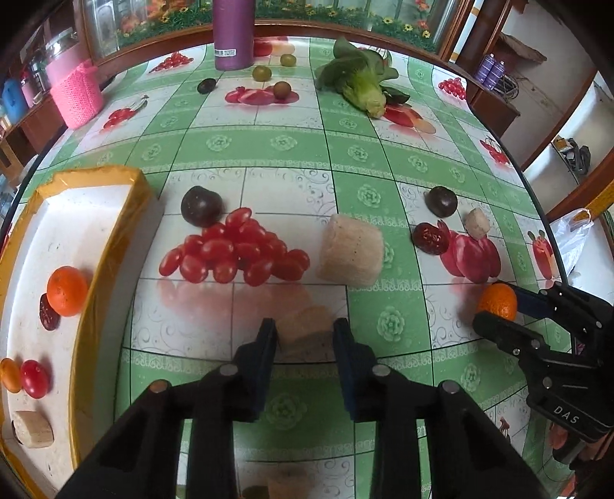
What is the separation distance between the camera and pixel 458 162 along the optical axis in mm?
223

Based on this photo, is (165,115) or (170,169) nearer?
(170,169)

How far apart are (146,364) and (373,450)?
14.5 centimetres

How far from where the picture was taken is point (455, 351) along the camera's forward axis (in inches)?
5.28

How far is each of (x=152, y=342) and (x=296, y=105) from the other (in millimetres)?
260

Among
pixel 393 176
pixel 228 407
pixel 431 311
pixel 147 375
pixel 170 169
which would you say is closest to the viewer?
pixel 228 407

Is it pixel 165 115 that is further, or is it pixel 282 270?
pixel 165 115

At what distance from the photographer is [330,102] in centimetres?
23.2

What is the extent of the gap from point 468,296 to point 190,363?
0.659ft

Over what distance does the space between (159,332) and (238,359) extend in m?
0.066

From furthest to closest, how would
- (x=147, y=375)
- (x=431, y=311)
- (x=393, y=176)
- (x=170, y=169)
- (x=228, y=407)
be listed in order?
(x=393, y=176) > (x=170, y=169) > (x=431, y=311) > (x=147, y=375) > (x=228, y=407)

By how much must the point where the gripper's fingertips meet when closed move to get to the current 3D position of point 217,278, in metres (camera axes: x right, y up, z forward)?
(-0.051, 0.026, 0.004)

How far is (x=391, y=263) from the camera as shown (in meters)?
0.154

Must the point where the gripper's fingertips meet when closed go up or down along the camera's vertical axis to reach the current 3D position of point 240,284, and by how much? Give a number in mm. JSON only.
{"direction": "up", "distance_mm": 23}

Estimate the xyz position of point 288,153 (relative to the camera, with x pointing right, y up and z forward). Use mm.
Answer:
(-13, 93, 182)

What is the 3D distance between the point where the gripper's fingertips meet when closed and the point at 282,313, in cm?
1.4

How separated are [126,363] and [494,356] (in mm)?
266

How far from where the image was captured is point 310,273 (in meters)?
0.143

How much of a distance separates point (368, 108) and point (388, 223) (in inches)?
5.91

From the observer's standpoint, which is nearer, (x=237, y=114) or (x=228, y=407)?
(x=228, y=407)

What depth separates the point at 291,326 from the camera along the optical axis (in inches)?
4.52

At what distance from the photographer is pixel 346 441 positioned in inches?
4.17

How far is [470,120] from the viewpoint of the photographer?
0.301 m

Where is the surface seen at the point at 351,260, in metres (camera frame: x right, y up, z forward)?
(0.024, 0.002, 0.118)

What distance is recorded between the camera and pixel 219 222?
149 millimetres

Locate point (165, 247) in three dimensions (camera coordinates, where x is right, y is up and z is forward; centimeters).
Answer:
(-9.2, 1.2, 13.8)

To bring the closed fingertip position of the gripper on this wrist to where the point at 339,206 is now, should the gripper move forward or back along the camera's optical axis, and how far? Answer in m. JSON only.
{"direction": "forward", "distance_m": 0.035}
